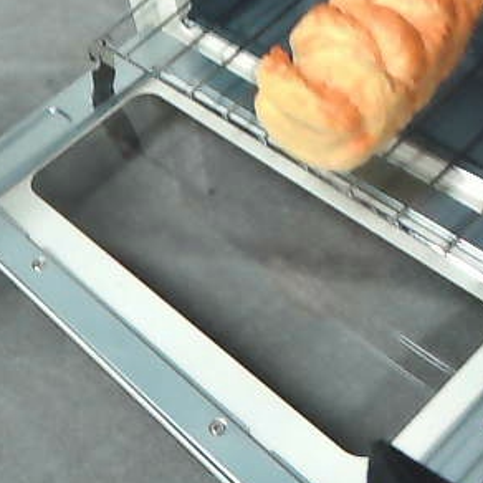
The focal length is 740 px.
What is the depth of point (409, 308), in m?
0.364
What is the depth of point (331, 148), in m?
0.285
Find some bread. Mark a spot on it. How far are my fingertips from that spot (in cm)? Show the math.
Where the fingertips would meet: pixel (167, 467), depth ≈ 12.3 cm
Bread: pixel (374, 50), depth ≈ 27.9 cm
Forward = object depth - fingertip depth = 27.9 - 12.3 = 15.6 cm
Right of the fingertips ≈ 7.8 cm
Down from the fingertips ≈ -11.9 cm
Distance = sqrt(forward^2 + right^2 + down^2) = sqrt(15.6^2 + 7.8^2 + (-11.9)^2) = 21.1 cm
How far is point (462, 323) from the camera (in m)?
0.356
